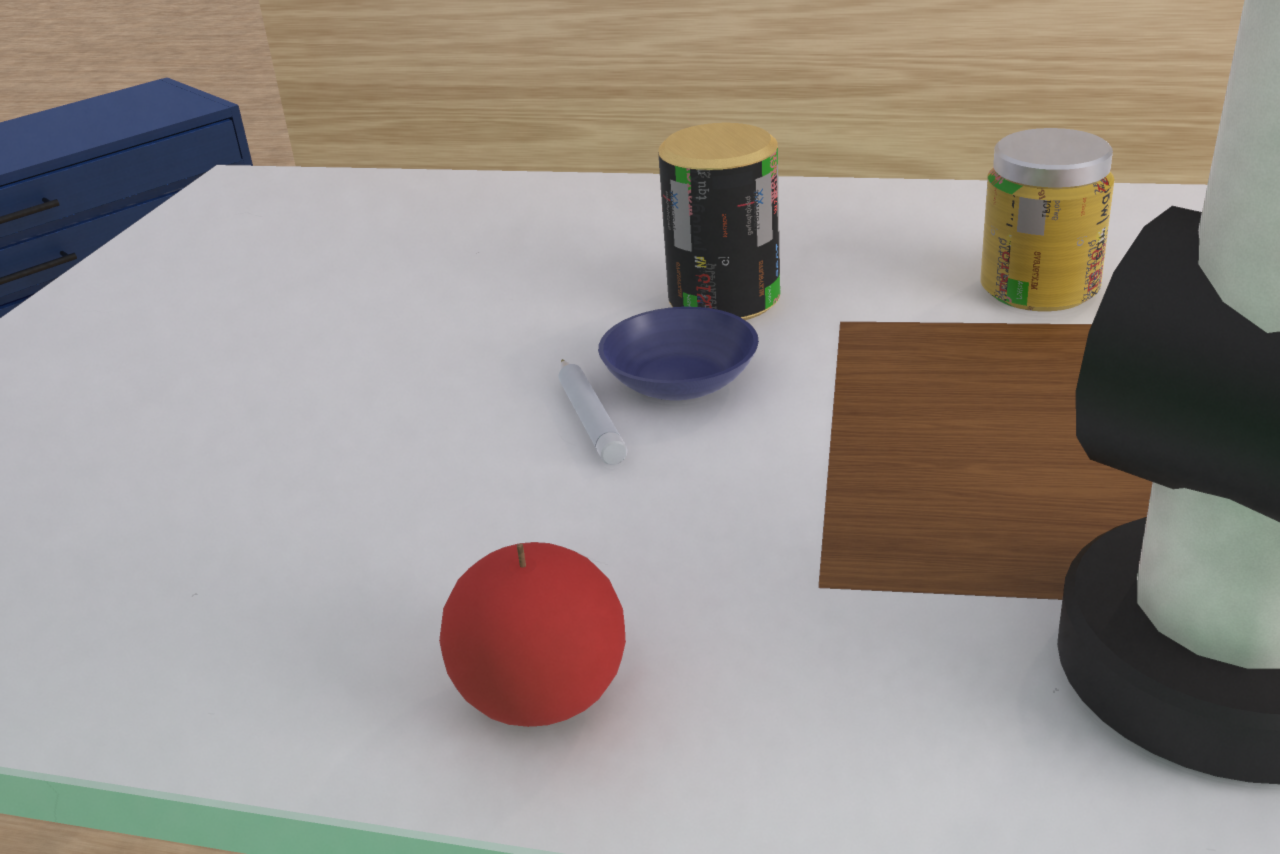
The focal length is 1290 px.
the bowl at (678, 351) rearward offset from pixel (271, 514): 10.9 cm
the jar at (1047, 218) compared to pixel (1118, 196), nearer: the jar at (1047, 218)
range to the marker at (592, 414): 71.7 cm
